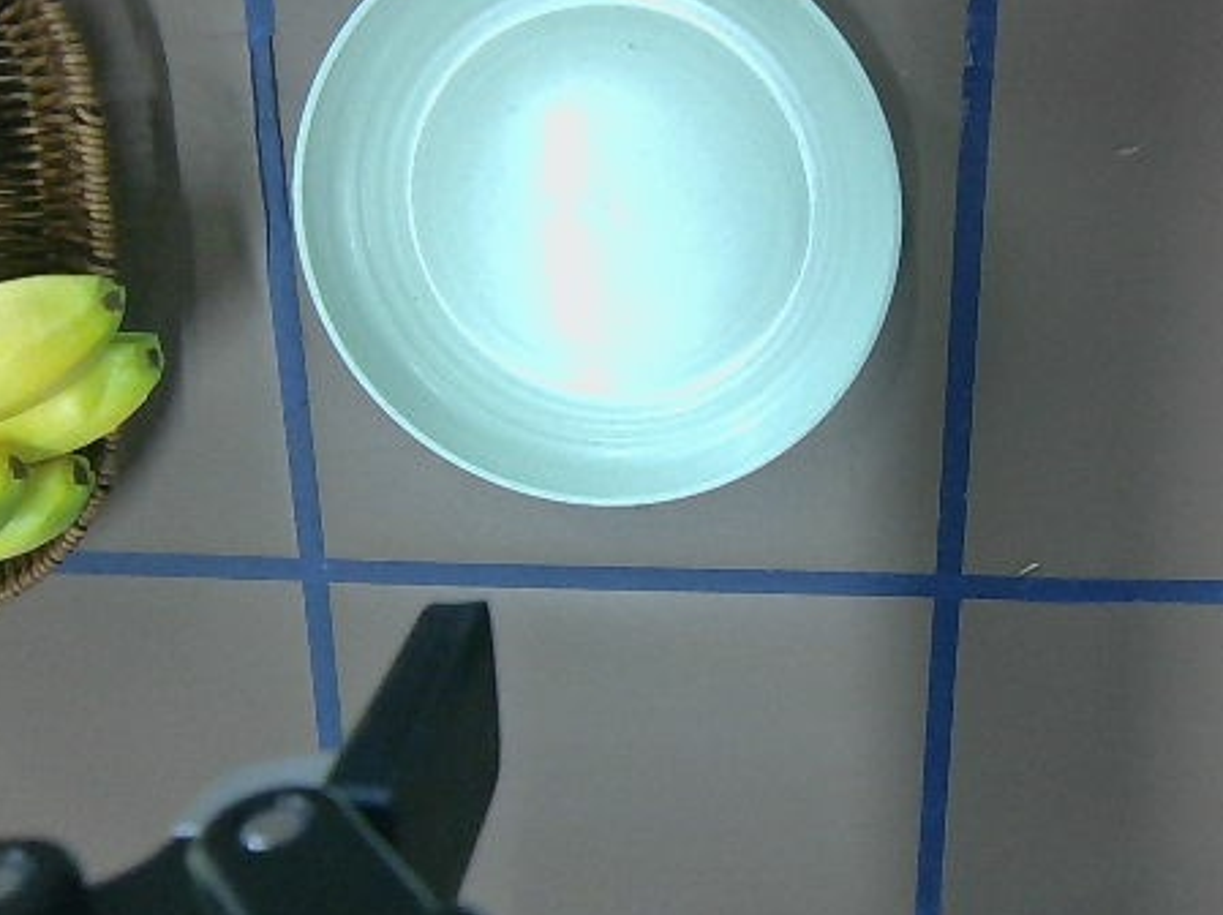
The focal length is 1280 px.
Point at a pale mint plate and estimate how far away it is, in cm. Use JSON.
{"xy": [595, 194], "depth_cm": 42.7}
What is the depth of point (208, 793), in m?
0.51
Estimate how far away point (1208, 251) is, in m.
0.43
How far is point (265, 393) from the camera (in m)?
0.46
